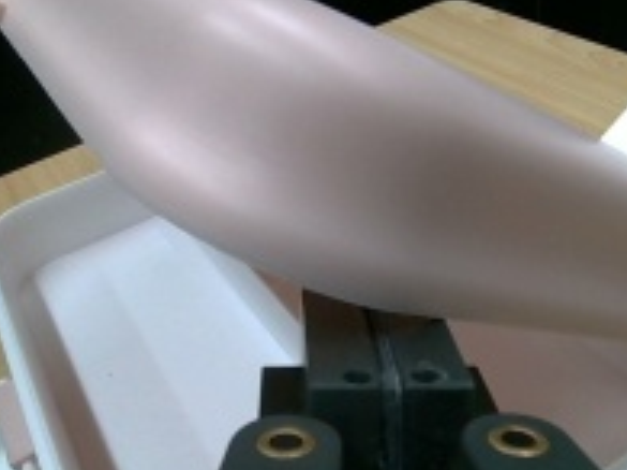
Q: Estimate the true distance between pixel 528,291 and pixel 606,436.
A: 0.104 metres
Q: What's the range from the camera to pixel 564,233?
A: 0.089 metres
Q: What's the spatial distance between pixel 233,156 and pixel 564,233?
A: 0.043 metres
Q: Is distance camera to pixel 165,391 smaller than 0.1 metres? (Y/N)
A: N
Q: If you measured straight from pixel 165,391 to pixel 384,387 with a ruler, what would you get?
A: 0.158 metres
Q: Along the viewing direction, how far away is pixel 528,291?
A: 0.090 metres
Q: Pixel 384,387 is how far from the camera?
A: 0.077 metres
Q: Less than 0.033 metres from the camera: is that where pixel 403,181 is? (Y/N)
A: N
